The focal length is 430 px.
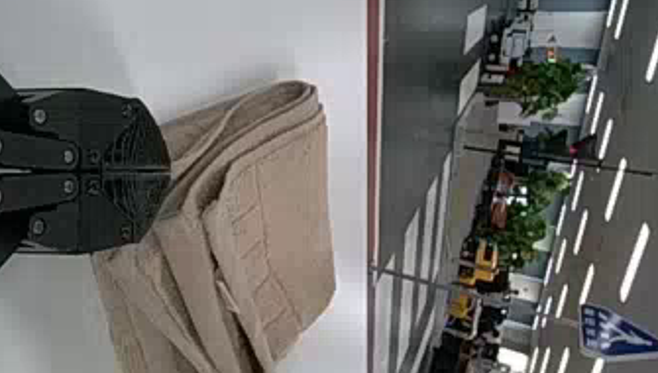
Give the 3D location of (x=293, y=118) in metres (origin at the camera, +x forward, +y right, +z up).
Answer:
(0.294, -0.025, 0.047)

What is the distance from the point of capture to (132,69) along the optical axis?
21.2cm

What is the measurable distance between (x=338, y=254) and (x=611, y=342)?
296.1cm

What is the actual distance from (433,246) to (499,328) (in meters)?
3.529

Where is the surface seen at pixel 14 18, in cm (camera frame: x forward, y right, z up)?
(15.8, -12.4, 6.6)

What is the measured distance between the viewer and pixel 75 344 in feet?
0.697

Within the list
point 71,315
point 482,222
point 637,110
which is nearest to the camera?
point 71,315

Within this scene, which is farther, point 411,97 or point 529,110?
point 529,110

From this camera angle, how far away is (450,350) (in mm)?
8198

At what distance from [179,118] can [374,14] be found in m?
2.751

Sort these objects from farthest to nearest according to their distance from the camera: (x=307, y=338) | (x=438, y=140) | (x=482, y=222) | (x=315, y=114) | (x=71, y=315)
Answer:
1. (x=482, y=222)
2. (x=438, y=140)
3. (x=307, y=338)
4. (x=315, y=114)
5. (x=71, y=315)

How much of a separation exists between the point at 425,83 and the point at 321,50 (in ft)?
13.649

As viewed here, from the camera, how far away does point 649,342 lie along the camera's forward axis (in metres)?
2.750

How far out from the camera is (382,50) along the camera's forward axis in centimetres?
299.8

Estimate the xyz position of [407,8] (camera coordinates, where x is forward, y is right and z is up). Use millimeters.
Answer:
(3372, 625, 1424)

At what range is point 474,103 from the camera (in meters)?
7.501

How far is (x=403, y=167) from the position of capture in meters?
4.120

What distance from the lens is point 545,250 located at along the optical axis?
34.302ft

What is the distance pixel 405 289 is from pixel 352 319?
14.709ft

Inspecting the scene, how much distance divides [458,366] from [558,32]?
359.68 inches

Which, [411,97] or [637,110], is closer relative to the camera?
[411,97]

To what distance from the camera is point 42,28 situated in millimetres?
168

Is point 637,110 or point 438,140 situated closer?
point 438,140
